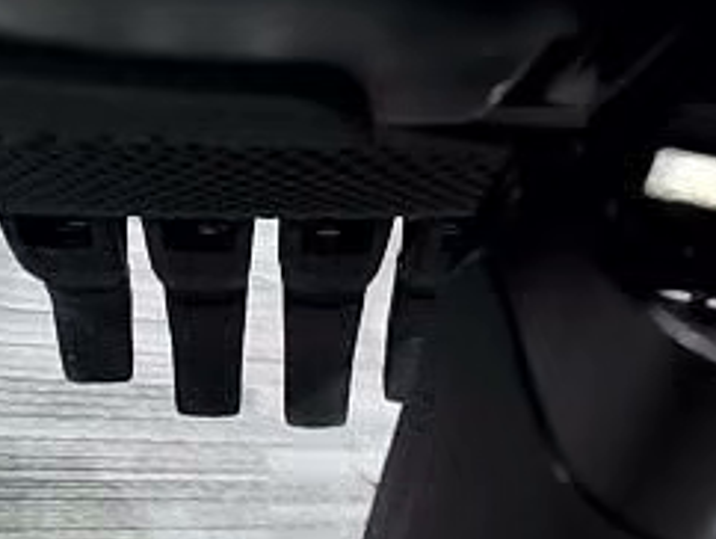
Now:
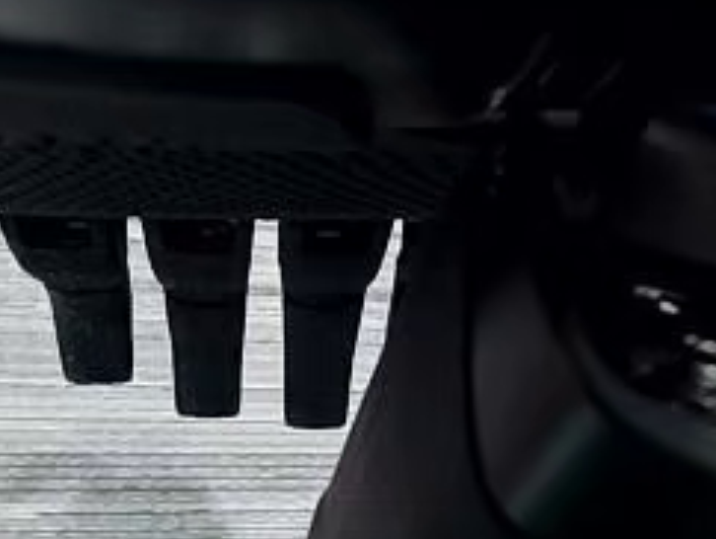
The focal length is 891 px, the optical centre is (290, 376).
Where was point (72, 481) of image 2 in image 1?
out of view
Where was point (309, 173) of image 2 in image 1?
on the gripper
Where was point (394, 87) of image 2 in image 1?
on the gripper
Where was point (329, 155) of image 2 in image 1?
on the gripper
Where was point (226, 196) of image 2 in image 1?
on the gripper
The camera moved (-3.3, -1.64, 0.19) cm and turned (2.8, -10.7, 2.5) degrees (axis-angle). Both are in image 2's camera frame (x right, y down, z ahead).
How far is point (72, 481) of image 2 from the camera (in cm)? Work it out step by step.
In image 1: out of view, so can't triangulate
Depth: about 52.5 cm
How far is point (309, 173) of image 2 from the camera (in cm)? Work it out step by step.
In image 1: it moves with the camera, so can't triangulate
Depth: about 7.0 cm
